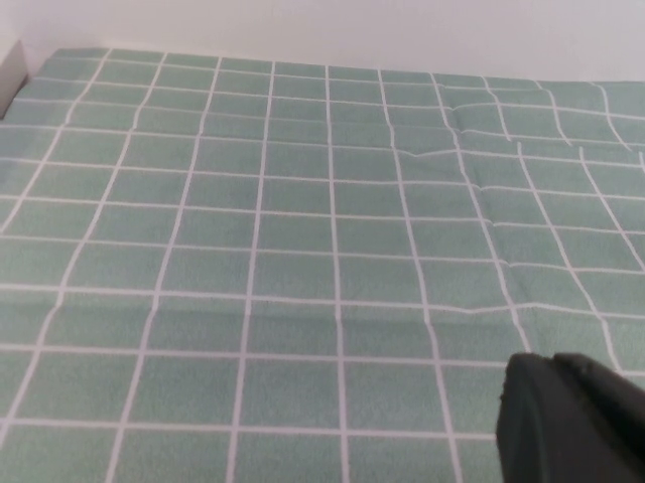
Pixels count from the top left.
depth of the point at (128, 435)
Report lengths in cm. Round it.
27 cm
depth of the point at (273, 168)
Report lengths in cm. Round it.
46 cm
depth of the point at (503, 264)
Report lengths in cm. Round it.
39 cm
